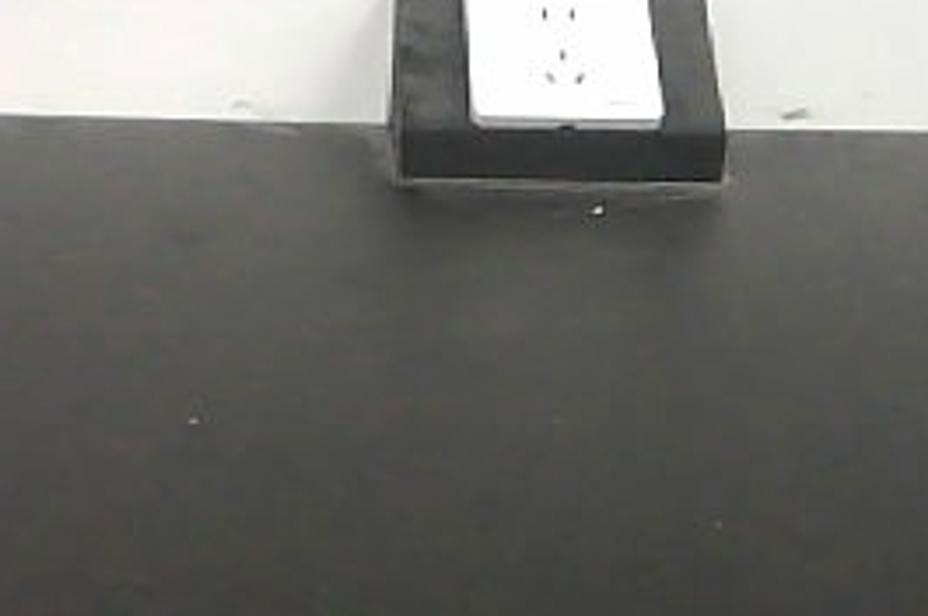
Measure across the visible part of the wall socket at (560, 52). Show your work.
True size ≈ 8.5 cm
Endpoints: (471, 52), (656, 52)
Apparent size = 656 − 471 = 185 px
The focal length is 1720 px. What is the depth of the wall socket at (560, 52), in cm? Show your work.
Depth = focal length × true size / apparent size = 1720 × 8.5 / 185 = 79.0 cm
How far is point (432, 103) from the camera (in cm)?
76.8
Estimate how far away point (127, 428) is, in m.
0.536
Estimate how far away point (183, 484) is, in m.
0.503
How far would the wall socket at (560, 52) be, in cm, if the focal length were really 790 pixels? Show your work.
Depth = focal length × true size / apparent size = 790 × 8.5 / 185 = 36.3 cm
